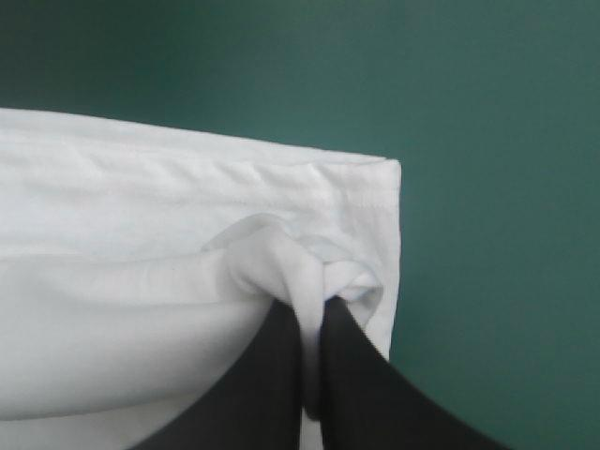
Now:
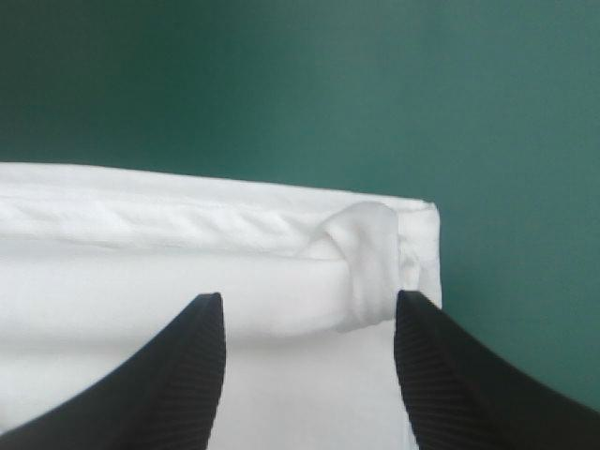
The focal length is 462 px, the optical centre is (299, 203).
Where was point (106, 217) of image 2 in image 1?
[81, 162]
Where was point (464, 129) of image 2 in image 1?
[421, 100]
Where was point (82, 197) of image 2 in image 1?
[56, 142]
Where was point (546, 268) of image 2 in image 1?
[488, 222]
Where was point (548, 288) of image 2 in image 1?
[490, 240]
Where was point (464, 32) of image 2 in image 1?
[423, 16]
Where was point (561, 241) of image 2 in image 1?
[500, 199]
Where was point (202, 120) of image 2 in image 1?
[182, 77]
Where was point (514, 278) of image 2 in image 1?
[461, 231]
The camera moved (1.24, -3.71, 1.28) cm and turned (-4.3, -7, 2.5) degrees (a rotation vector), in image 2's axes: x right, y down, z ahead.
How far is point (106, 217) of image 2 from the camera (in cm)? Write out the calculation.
Same point in image 1: (81, 162)
Lens distortion: small
Without the rotation = (81, 162) rotated by (4.3, 7, -2.5) degrees = (143, 138)
Parallax in y = 138 - 217 = -79 px
Pixels from centre = 138 - 203 = -65 px
Depth = (focal length * move down - pixels from centre * move ahead) / parallax = (462 * (-3.71) - (-65) * 1.28) / (-79) = (-1714.02 - (-83.2)) / (-79) = -1630.82 / (-79) = 20.6 cm
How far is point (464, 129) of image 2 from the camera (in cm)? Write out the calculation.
Same point in image 1: (421, 100)
Lens distortion: small
Without the rotation = (421, 100) rotated by (4.3, 7, -2.5) degrees = (481, 51)
Parallax in y = 51 - 129 = -78 px
Pixels from centre = 51 - 203 = -152 px
Depth = (focal length * move down - pixels from centre * move ahead) / parallax = (462 * (-3.71) - (-152) * 1.28) / (-78) = (-1714.02 - (-194.56)) / (-78) = -1519.46 / (-78) = 19.5 cm
